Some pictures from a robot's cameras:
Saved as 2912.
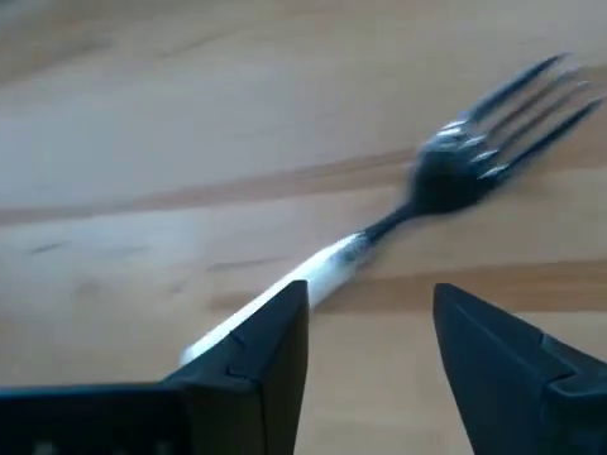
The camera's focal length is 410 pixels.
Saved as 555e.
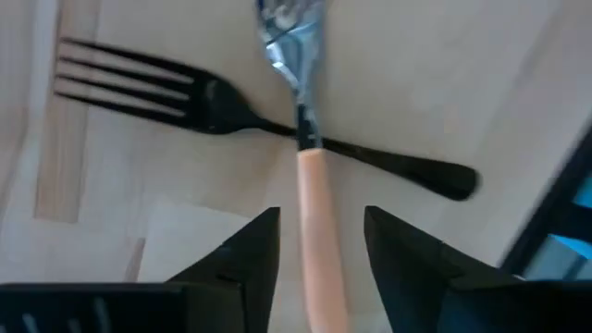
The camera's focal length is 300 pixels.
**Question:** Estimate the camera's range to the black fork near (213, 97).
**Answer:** 0.117 m

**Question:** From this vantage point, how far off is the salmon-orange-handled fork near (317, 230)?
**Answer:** 0.133 m

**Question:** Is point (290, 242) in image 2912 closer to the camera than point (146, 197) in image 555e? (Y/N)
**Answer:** N

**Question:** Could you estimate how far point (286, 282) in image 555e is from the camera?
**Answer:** 0.156 m

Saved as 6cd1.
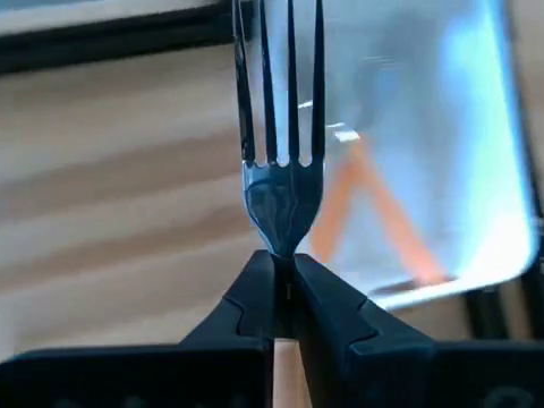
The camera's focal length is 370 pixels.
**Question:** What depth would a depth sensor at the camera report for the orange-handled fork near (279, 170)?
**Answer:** 0.104 m

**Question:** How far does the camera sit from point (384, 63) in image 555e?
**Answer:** 0.124 m

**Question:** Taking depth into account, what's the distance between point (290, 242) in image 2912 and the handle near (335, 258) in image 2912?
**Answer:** 0.021 m

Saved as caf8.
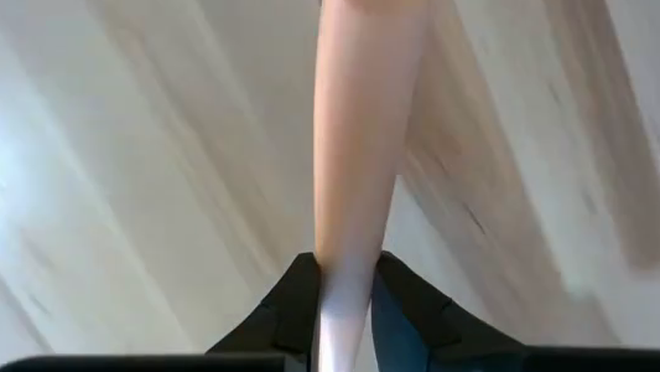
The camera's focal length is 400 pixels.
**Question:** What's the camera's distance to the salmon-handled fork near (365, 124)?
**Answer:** 0.084 m

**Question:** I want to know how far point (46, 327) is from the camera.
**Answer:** 0.219 m

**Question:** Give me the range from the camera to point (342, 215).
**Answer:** 0.094 m

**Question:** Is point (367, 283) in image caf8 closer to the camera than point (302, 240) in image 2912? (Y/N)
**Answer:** Y

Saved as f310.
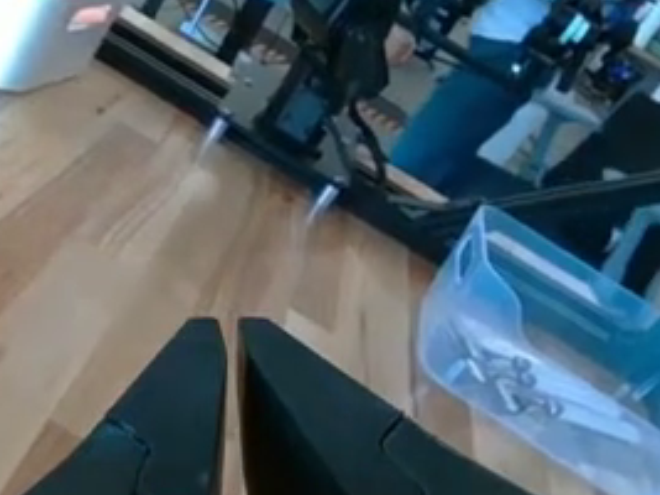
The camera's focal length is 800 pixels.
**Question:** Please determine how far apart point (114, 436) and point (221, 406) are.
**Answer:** 0.012 m

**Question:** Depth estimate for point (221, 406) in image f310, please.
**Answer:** 0.077 m

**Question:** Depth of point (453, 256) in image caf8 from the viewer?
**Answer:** 0.177 m

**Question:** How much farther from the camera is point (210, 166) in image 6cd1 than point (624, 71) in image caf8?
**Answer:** 0.118 m

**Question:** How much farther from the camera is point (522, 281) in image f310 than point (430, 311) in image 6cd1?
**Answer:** 0.365 m

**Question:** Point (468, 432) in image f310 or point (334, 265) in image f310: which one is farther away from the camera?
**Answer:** Point (334, 265) in image f310

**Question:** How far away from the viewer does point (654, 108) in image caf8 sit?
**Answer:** 0.152 m

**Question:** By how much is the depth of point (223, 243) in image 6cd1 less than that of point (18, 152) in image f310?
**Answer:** 0.198 m

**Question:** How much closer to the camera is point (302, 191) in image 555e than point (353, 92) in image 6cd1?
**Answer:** 0.144 m

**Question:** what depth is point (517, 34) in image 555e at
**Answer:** 0.128 m

